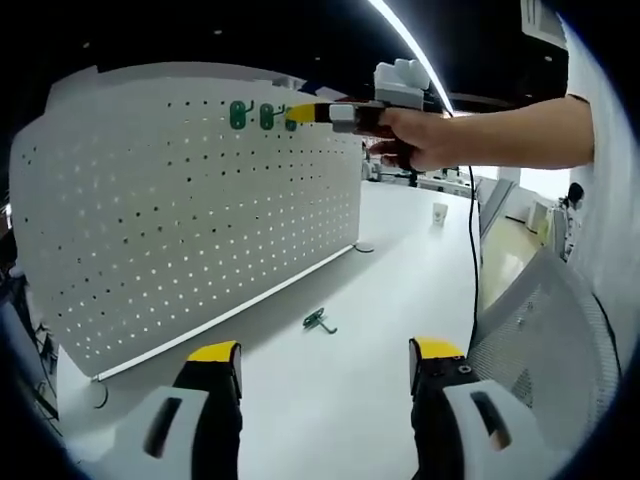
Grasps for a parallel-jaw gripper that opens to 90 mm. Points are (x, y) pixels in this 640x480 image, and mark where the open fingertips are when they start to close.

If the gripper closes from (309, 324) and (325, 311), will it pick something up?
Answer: No

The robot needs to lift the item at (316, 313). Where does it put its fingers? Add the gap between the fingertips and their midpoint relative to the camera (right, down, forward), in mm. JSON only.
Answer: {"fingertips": [[314, 307], [315, 331]], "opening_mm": 59, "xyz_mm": [-13, 119, 326]}

